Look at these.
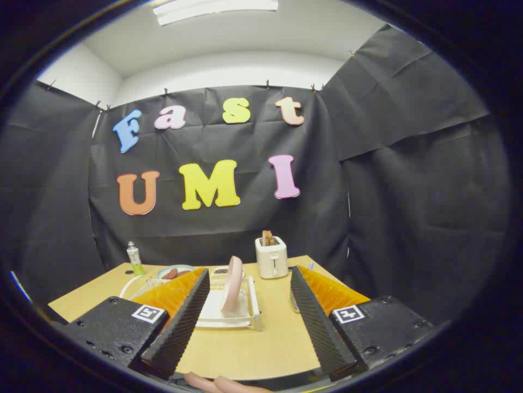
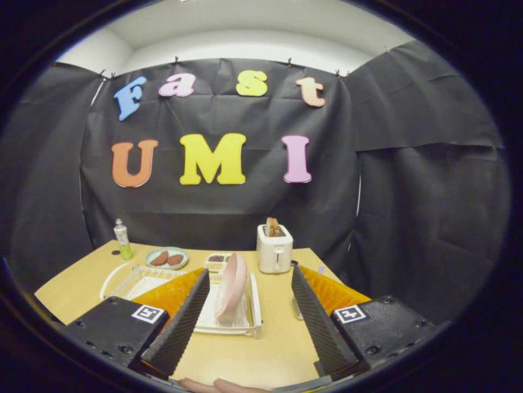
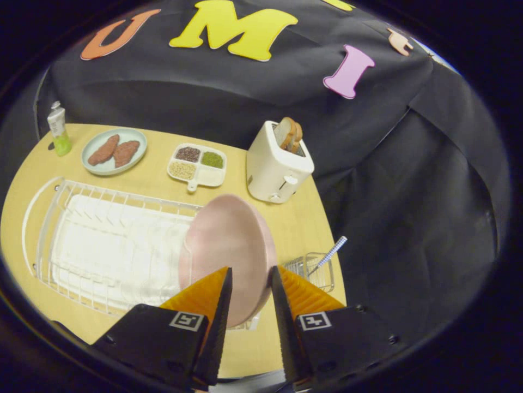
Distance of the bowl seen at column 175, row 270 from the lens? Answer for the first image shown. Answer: Its depth is about 29.6 inches.
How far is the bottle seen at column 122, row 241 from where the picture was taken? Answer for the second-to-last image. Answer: Close to 22.2 inches.
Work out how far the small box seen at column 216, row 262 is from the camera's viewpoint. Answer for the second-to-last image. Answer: Depth: 27.4 inches.
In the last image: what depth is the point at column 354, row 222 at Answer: Approximately 33.6 inches.
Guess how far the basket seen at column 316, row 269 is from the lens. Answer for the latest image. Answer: Its depth is about 14.0 inches.
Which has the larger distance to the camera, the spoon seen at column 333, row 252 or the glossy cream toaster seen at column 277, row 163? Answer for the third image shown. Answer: The glossy cream toaster is further.
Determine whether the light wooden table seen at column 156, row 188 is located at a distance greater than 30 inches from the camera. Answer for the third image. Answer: no
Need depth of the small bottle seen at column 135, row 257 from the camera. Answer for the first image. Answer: It's roughly 25.1 inches from the lens.
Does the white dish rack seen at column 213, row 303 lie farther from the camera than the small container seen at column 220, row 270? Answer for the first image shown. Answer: no
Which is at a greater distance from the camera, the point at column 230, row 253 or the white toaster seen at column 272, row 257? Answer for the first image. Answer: The point at column 230, row 253 is further away.
